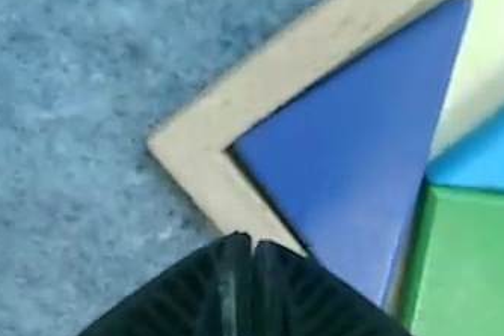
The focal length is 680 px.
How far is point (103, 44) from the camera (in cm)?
12.3
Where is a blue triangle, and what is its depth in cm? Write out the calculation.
Pixel: (338, 160)
Edges: (279, 111), (429, 151)
Apparent size = sqrt((429 - 279)^2 + (151 - 111)^2) = 155 px
Actual size: about 2.7 cm
Distance from the camera = focal length * actual size / apparent size = 680 * 2.7 / 155 = 11.8 cm
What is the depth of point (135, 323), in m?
0.097
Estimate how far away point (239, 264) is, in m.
0.112
